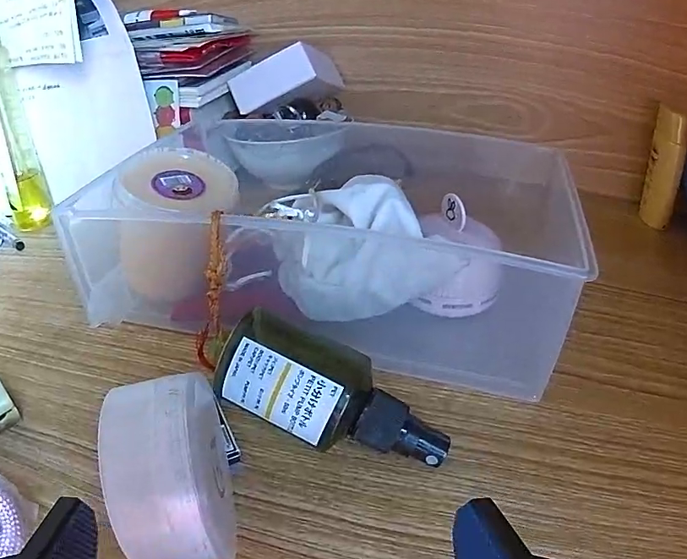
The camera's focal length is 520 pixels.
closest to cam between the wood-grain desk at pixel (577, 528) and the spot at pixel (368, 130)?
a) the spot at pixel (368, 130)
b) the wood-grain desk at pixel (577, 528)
b
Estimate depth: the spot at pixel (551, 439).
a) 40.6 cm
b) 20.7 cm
b
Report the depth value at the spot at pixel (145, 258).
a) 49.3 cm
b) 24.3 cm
b
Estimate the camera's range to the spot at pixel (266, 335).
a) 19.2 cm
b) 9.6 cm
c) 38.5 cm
a
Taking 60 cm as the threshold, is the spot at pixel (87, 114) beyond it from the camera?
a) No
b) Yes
a
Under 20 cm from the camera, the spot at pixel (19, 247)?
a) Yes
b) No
b
